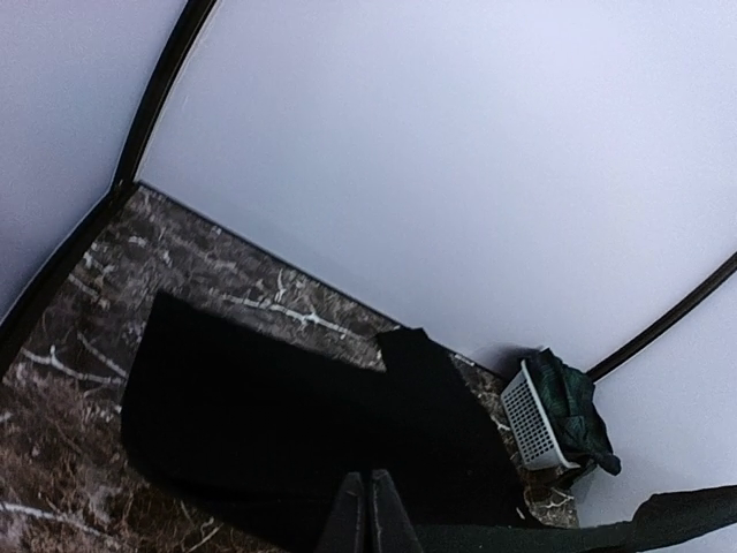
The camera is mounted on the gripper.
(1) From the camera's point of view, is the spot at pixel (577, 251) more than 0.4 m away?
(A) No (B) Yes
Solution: B
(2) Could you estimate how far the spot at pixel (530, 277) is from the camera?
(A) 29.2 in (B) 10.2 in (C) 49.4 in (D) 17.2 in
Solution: A
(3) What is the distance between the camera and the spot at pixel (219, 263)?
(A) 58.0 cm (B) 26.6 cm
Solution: A
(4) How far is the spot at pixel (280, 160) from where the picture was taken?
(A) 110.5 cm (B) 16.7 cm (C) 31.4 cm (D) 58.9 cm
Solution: D
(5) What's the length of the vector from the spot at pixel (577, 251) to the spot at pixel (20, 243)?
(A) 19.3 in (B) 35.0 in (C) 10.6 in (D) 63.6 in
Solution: B
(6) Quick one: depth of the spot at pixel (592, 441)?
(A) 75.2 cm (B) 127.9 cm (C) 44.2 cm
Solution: A
